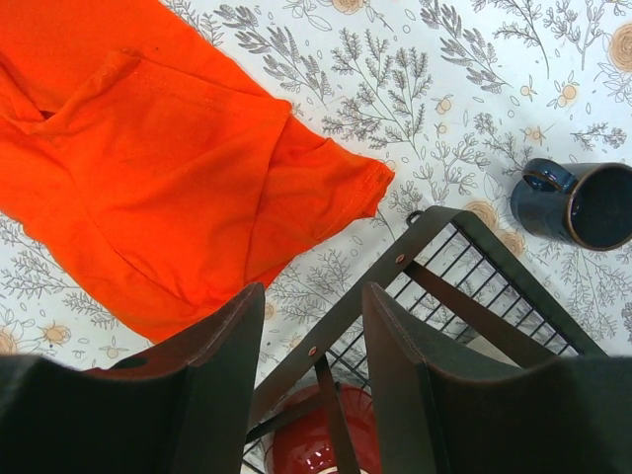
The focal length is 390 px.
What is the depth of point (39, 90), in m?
0.286
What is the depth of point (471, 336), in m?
0.354
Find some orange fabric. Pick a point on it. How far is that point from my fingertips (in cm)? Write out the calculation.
Where the fingertips would meet: at (312, 291), depth ≈ 14.9 cm
Orange fabric: at (172, 183), depth ≈ 29.7 cm
Forward = object depth - fingertip depth = 29.7 - 14.9 = 14.8 cm
Right of the fingertips ≈ -10.9 cm
Down from the fingertips ≈ -6.4 cm
Distance = sqrt(forward^2 + right^2 + down^2) = sqrt(14.8^2 + (-10.9)^2 + (-6.4)^2) = 19.5 cm
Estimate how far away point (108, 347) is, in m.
0.332
